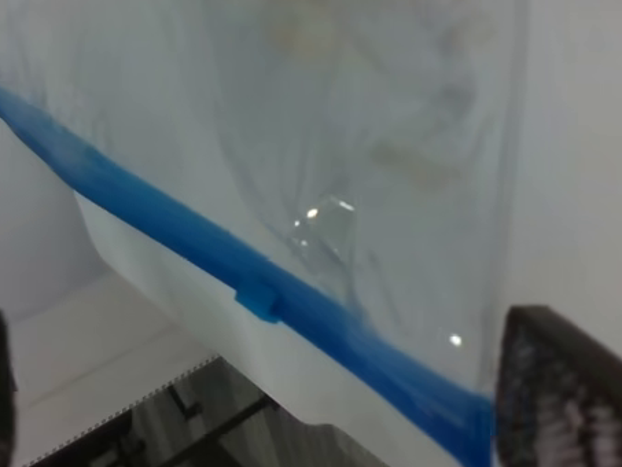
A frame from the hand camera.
Where does the bag at (337, 54) sit, left or right, with respect to the gripper? Use a full sentence. With respect to the fingers, the bag at (337, 54) is located on the right.
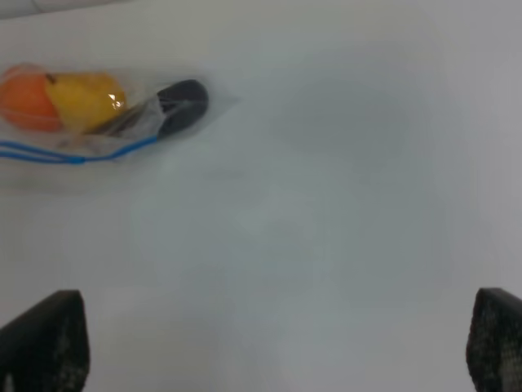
Where does the bag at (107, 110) sit, left or right, with respect to the gripper? Use a full sentence. With respect to the fingers, the bag is located on the left.
